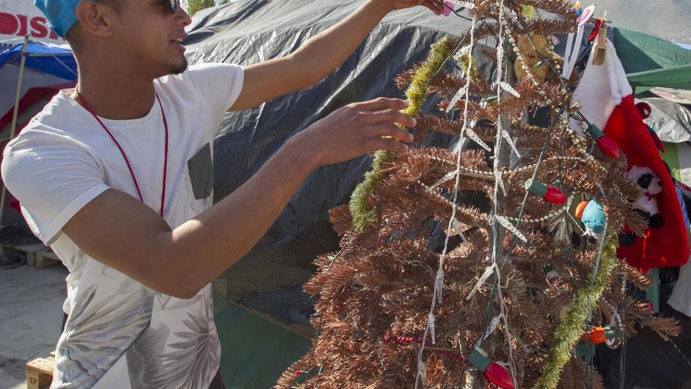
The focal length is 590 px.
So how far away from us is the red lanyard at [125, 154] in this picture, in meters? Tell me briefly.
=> It's 0.98 metres away.
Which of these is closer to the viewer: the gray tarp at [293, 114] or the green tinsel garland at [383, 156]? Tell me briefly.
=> The green tinsel garland, by the look of it.
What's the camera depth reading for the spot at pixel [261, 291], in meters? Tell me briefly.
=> About 2.30 metres.
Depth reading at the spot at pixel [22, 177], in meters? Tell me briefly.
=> Somewhere near 0.85 metres.
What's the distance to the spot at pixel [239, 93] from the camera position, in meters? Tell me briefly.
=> Looks like 1.26 metres.
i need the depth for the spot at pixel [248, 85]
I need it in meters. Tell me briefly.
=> Approximately 1.27 metres.
